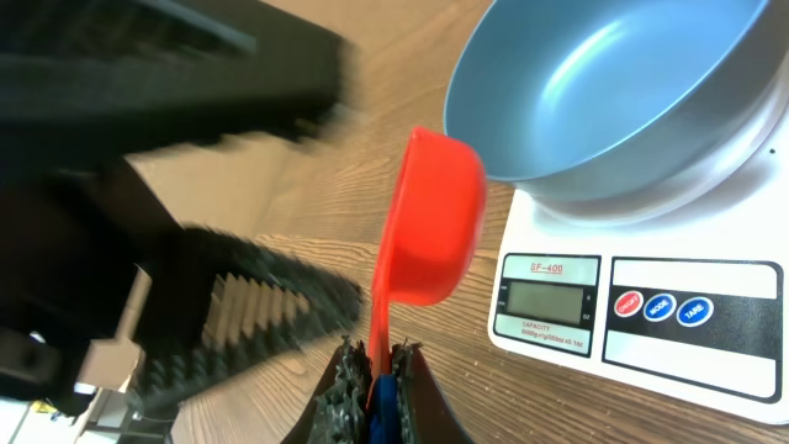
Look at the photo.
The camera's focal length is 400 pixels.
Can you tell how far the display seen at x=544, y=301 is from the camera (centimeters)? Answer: Approximately 24.1 cm
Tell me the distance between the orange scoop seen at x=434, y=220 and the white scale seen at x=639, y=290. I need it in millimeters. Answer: Approximately 145 mm
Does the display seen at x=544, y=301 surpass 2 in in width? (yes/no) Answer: No
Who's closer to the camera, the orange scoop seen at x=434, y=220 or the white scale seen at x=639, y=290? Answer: The orange scoop
